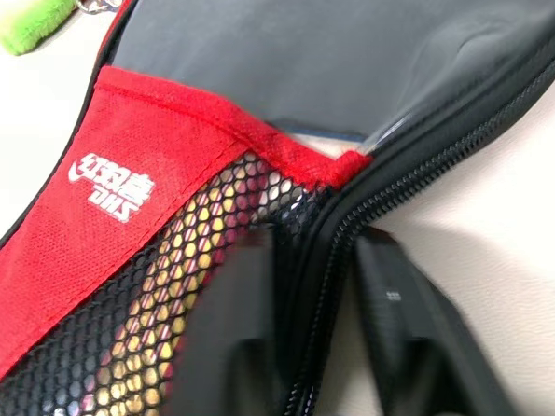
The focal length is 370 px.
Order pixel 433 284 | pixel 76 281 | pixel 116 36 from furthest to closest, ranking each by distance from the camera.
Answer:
1. pixel 116 36
2. pixel 76 281
3. pixel 433 284

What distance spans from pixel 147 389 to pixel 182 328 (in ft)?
0.048

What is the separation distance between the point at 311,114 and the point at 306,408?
0.079 m

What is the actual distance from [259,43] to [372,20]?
40 millimetres

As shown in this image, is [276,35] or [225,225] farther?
[276,35]

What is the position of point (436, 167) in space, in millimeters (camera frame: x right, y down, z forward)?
(38, -10, 89)

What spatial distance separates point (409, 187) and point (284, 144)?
0.034 metres

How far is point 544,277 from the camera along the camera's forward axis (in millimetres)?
89

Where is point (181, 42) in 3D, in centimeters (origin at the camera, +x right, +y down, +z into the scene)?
(-3.8, -6.6, 14.5)

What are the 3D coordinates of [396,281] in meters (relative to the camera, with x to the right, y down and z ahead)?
(0.023, 0.014, 0.073)

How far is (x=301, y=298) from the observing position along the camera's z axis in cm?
8.4

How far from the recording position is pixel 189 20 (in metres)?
0.150

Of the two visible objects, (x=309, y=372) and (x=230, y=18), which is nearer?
(x=309, y=372)

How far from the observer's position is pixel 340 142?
10.2 cm

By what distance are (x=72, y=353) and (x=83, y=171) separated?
0.058m

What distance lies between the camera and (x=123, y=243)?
0.105 meters

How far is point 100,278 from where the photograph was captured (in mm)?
103

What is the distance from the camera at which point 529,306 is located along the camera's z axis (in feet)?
0.289

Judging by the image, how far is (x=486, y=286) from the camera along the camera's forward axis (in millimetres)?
92

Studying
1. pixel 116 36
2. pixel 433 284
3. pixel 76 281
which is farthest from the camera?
pixel 116 36

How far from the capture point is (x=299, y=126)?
0.363 ft

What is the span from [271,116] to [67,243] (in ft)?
0.246
